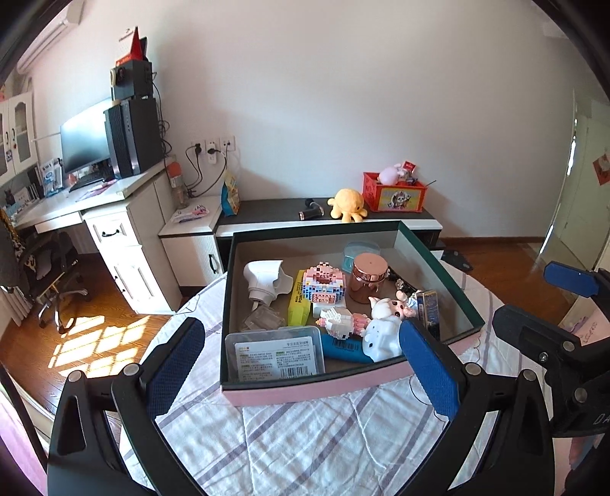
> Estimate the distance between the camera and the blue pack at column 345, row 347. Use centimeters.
The blue pack at column 345, row 347 lies at roughly 23.2 centimetres from the camera.
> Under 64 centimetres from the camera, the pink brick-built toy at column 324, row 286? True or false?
True.
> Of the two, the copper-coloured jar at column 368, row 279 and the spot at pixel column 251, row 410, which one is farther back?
Between the copper-coloured jar at column 368, row 279 and the spot at pixel column 251, row 410, the greater distance from the camera belongs to the copper-coloured jar at column 368, row 279.
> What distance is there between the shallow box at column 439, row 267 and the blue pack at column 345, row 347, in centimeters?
The distance from the shallow box at column 439, row 267 to the blue pack at column 345, row 347 is 17.1 centimetres.
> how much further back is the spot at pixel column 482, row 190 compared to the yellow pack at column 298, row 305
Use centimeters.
Compared with the yellow pack at column 298, row 305, the spot at pixel column 482, row 190 is farther from the lens by 112.9 centimetres.
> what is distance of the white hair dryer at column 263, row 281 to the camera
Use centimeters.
In camera coordinates, the white hair dryer at column 263, row 281 has a depth of 28.1 centimetres.
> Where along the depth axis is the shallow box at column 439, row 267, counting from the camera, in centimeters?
The estimated depth of the shallow box at column 439, row 267 from the camera is 28.3 centimetres.
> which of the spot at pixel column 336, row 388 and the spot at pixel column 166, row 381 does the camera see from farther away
Of the spot at pixel column 336, row 388 and the spot at pixel column 166, row 381, the camera is farther from the spot at pixel column 336, row 388.
